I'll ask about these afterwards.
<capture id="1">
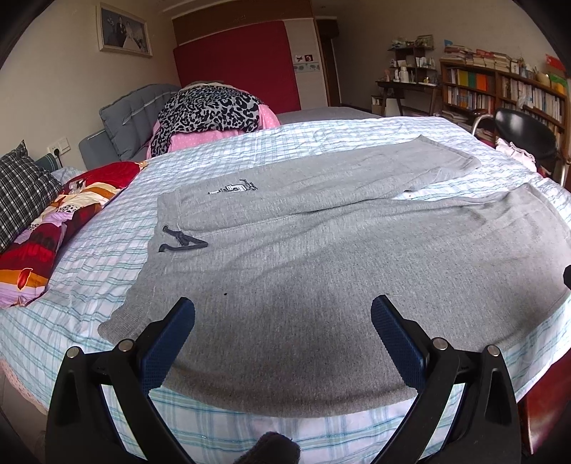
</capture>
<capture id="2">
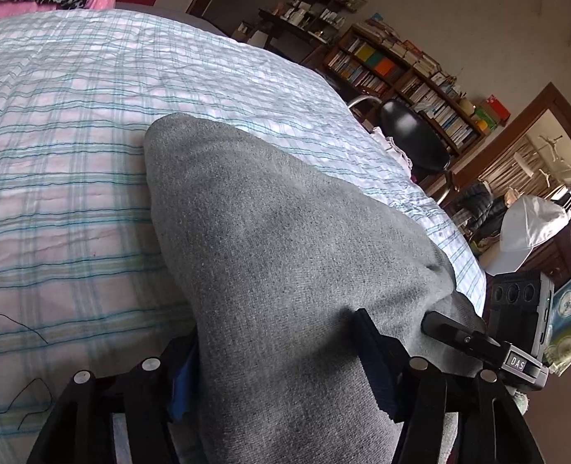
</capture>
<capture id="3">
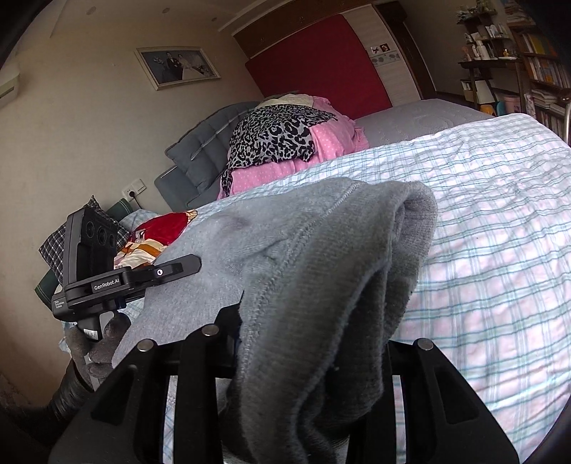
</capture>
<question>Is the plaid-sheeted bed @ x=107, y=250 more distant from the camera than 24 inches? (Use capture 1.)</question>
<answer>no</answer>
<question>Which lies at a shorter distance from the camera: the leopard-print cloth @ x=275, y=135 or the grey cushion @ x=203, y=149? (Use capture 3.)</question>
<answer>the leopard-print cloth</answer>
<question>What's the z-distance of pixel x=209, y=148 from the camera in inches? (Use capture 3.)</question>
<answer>60.9 inches</answer>
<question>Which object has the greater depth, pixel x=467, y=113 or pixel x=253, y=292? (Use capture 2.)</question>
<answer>pixel x=467, y=113</answer>
